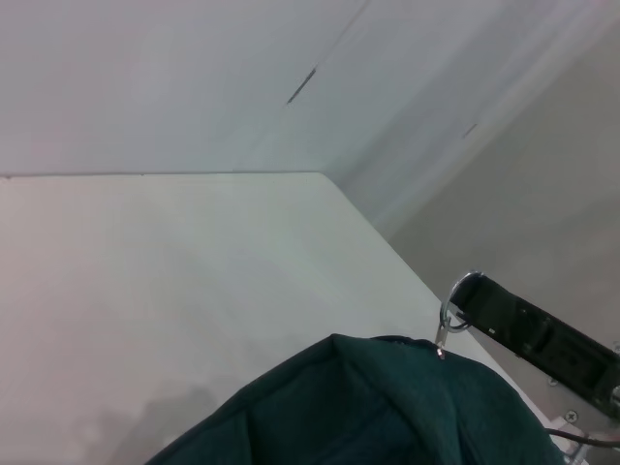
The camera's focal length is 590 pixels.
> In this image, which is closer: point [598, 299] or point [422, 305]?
Point [422, 305]
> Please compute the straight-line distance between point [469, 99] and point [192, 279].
70.7 cm
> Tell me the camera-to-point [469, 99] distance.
102.1 cm
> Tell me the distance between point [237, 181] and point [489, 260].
110.4 cm
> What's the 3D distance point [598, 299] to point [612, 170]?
33.3 cm
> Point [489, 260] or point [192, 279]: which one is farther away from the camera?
Point [489, 260]
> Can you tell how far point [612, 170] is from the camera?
143.4 cm
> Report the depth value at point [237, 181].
65.2 cm
